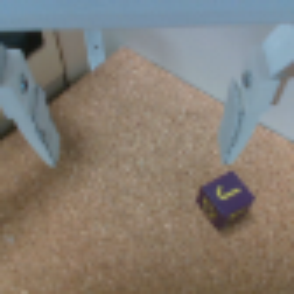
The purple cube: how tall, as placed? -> The purple cube rises 3.4 cm from the table.
